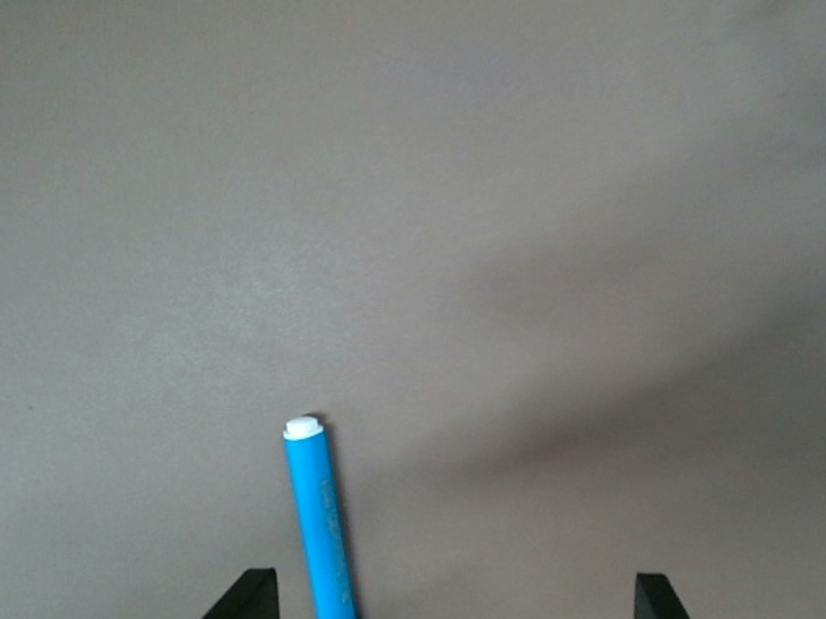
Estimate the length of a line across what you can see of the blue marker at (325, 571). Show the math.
Actual span ≈ 1.6 cm
Edge pixels: (309, 574), (349, 567)
Span in pixels = √((349 − 309)² + (574 − 567)²) = 41 px
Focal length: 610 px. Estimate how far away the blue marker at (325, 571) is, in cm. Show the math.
Distance = focal length × actual span ÷ span in pixels = 610 × 1.6 ÷ 41 = 23.8 cm
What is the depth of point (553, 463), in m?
0.243
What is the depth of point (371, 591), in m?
0.256
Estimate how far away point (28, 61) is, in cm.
22.3
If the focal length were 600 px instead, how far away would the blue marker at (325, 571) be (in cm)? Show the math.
Distance = focal length × actual span ÷ span in pixels = 600 × 1.6 ÷ 41 = 23.4 cm
